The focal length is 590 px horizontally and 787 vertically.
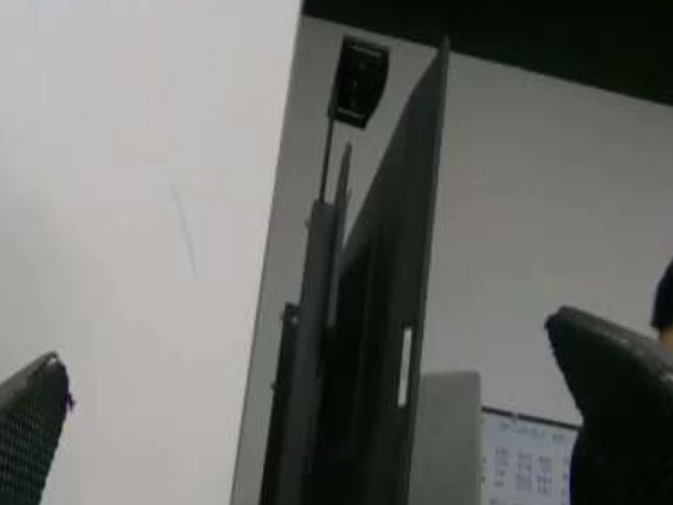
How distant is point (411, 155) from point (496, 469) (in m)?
0.923

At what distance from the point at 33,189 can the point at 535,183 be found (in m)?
2.214

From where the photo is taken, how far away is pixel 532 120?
8.670 feet

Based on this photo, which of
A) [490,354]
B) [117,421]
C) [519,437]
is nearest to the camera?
[117,421]

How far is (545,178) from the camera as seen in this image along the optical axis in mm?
2601

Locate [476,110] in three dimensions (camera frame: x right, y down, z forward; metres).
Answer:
(0.579, -0.445, 2.592)

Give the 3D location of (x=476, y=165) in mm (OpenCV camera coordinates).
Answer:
(570, -266, 2545)

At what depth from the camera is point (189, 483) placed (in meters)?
0.737

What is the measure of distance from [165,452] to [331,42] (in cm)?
211.0

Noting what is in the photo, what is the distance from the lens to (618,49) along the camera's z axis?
8.958ft

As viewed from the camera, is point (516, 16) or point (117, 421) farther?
point (516, 16)

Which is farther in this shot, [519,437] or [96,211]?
[519,437]

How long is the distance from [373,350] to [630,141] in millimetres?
2279

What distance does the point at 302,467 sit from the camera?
88.2 cm

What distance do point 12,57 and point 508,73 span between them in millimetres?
2253

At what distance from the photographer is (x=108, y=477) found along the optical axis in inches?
28.36

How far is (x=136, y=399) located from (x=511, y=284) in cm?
200.1

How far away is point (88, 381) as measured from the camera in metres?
0.731

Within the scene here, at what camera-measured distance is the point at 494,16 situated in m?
2.639

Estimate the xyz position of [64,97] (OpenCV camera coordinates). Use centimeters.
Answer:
(-38.0, -16.3, 78.3)

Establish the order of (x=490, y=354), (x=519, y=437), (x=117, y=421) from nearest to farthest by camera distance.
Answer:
(x=117, y=421)
(x=519, y=437)
(x=490, y=354)

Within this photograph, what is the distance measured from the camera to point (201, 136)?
0.819m

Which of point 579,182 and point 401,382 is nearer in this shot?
point 401,382
